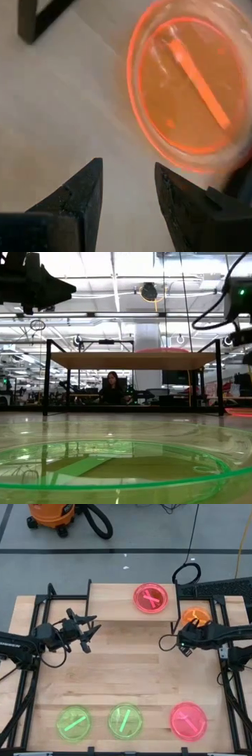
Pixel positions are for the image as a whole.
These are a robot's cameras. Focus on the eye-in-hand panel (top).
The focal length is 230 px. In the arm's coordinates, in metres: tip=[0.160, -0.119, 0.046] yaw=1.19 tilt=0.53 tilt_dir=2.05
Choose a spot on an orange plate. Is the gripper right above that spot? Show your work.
Orange plate: at (197, 87)
Going straight down, the gripper lands at: (85, 153)
Gap right in the picture: about 0.110 m
Gap up in the picture: about 0.060 m
Picture right, in the arm's axes = (cos(yaw), sin(yaw)) = (cos(1.19), sin(1.19)) = (0.372, 0.928)
Picture up, in the arm's axes = (-sin(yaw), cos(yaw)) = (-0.928, 0.372)
Move = gap right * picture right + gap up * picture up = 0.110 * (0.372, 0.928) + 0.060 * (-0.928, 0.372) = (-0.015, 0.124) m
Target = tip + move = (0.160, -0.119) + (-0.015, 0.124) = (0.145, 0.005) m
Distance to move = sqrt((-0.015)^2 + 0.124^2) = 0.125 m
Lined up (within 0.02 m)? 0.125 >= 0.02, so no
